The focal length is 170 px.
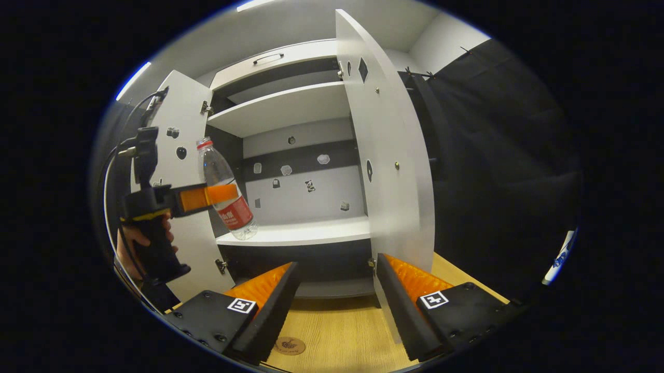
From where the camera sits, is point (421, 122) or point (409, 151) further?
point (421, 122)

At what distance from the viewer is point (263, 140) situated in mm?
736

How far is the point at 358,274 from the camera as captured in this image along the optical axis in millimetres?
543

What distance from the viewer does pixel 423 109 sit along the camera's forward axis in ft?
2.706

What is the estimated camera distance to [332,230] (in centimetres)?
48.5

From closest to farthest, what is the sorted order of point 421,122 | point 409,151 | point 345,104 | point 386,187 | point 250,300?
point 250,300 < point 409,151 < point 386,187 < point 345,104 < point 421,122

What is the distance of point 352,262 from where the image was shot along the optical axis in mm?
627

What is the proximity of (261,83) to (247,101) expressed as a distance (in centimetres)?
15.8

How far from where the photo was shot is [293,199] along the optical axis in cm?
75.3

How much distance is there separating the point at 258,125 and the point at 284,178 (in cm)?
30.1

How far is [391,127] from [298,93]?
389mm

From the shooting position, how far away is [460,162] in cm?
75.9

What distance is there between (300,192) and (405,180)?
643 mm

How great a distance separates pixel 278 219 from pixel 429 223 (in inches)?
29.05

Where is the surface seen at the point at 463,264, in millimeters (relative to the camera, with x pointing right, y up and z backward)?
(825, -530, -705)

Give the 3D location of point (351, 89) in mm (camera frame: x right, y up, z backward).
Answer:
(44, 267, -320)

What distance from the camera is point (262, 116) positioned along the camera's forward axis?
1.674 ft

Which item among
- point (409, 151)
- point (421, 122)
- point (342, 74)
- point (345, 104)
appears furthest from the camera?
point (421, 122)

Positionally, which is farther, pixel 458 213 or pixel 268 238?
pixel 458 213

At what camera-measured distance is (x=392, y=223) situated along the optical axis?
0.203 m

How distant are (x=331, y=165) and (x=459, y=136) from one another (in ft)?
2.661

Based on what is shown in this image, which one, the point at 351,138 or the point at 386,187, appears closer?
the point at 386,187

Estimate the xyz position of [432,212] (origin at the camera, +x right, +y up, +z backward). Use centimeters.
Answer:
(8.4, -2.0, -12.0)
